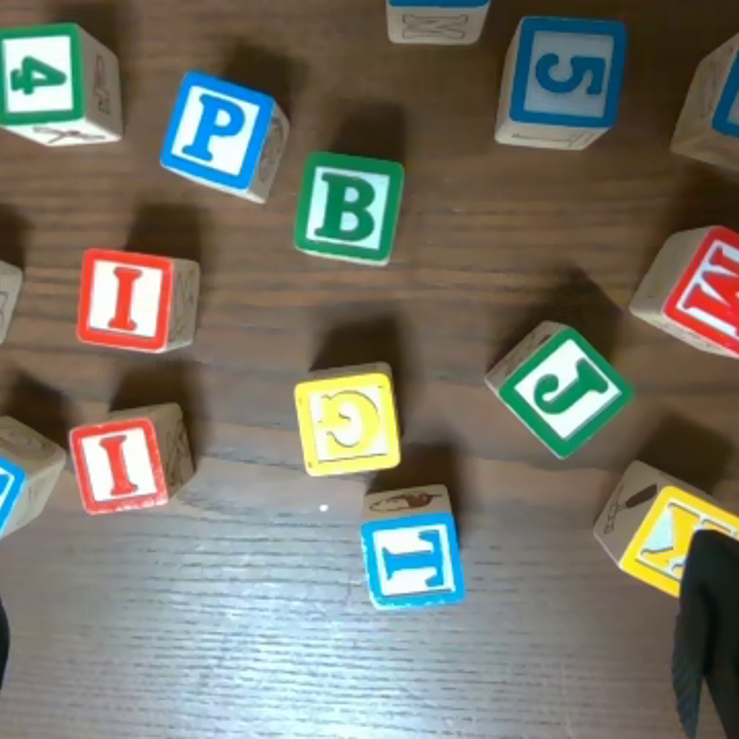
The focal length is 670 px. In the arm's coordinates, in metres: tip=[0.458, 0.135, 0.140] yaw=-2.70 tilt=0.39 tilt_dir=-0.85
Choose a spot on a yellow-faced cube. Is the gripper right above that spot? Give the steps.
Yellow-faced cube: pixel (343, 397)
Spot straight below the gripper: (365, 457)
Offset right in the picture: about -0.006 m
Offset up in the picture: about 0.020 m
Picture right, in the arm's axes = (cos(yaw), sin(yaw)) = (cos(-2.70), sin(-2.70)) = (-0.904, -0.427)
Picture up, in the arm's axes = (-sin(yaw), cos(yaw)) = (0.427, -0.904)
Move = offset right * picture right + offset up * picture up = -0.006 * (-0.904, -0.427) + 0.020 * (0.427, -0.904) = (0.014, -0.016) m
Goal = tip + move = (0.458, 0.135) + (0.014, -0.016) = (0.472, 0.119) m
Length of the move = sqrt(0.014^2 + (-0.016)^2) = 0.021 m
Lined up (within 0.02 m)? 0.021 >= 0.02, so no
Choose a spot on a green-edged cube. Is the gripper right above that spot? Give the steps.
Green-edged cube: pixel (349, 208)
Spot straight below the gripper: (365, 457)
Offset right in the picture: about -0.005 m
Offset up in the picture: about 0.076 m
Picture right, in the arm's axes = (cos(yaw), sin(yaw)) = (cos(-2.70), sin(-2.70)) = (-0.904, -0.427)
Picture up, in the arm's axes = (-sin(yaw), cos(yaw)) = (0.427, -0.904)
Move = offset right * picture right + offset up * picture up = -0.005 * (-0.904, -0.427) + 0.076 * (0.427, -0.904) = (0.037, -0.067) m
Goal = tip + move = (0.458, 0.135) + (0.037, -0.067) = (0.495, 0.068) m
Length of the move = sqrt(0.037^2 + (-0.067)^2) = 0.077 m
Lined up (within 0.02 m)? 0.077 >= 0.02, so no
